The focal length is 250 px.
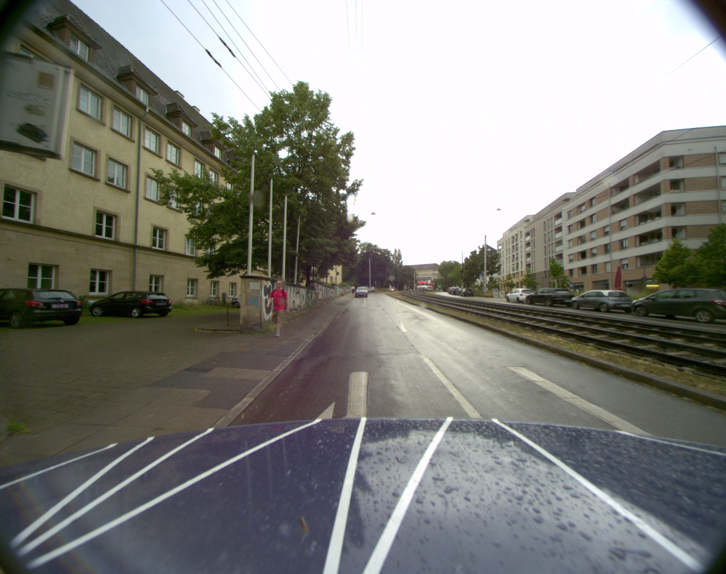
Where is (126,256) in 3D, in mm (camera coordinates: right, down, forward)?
(-17097, -2401, 18294)

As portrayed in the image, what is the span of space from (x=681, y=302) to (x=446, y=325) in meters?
12.2

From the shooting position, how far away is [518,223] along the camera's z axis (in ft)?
261

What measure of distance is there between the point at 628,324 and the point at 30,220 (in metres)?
30.3

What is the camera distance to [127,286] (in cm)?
1837

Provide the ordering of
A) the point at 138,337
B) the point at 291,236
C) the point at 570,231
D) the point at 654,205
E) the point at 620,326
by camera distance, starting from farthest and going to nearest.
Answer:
the point at 570,231 > the point at 654,205 > the point at 291,236 > the point at 620,326 > the point at 138,337

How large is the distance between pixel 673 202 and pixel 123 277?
5709cm

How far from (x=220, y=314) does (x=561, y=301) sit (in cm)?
2695

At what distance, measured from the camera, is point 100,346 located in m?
7.28

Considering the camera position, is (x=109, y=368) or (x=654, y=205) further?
(x=654, y=205)

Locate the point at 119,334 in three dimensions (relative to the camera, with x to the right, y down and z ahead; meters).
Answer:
(-9.13, 1.65, 9.51)

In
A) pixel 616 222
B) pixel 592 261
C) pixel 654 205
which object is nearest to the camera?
pixel 654 205

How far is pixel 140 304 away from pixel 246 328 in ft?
35.2

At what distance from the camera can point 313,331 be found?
31.3ft

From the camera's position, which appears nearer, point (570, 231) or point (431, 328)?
point (431, 328)

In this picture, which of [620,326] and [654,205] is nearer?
[620,326]

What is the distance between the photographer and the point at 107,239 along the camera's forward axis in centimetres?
1738

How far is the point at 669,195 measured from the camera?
31.1 metres

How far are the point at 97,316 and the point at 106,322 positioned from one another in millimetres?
3078

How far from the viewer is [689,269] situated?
71.4ft

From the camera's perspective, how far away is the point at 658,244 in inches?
1260

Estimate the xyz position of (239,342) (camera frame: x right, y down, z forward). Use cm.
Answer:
(-374, 156, 765)

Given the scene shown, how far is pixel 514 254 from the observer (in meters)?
78.5
